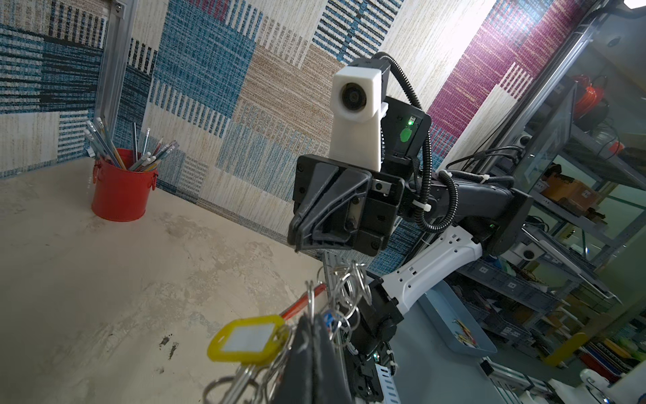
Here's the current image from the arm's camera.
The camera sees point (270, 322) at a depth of 11.3 centimetres.
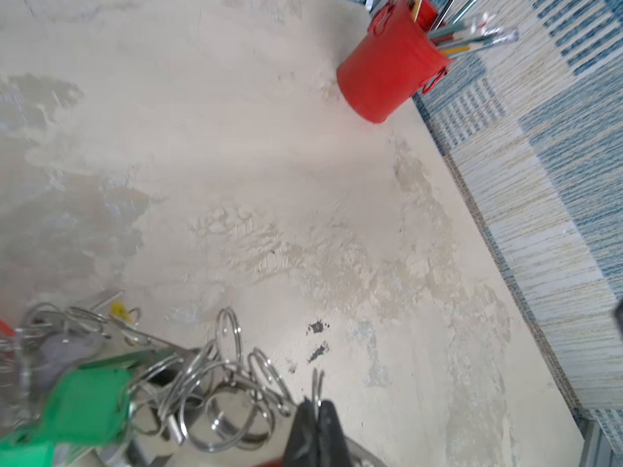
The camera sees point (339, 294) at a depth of 31.2 centimetres.
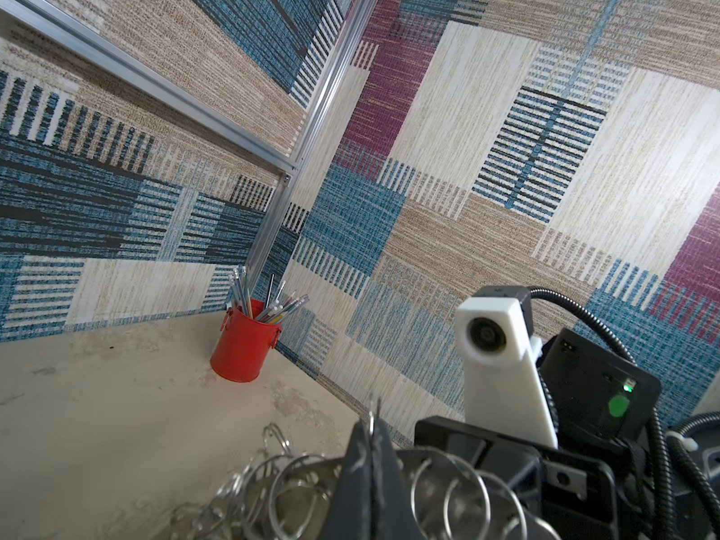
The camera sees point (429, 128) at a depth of 65.9 centimetres.
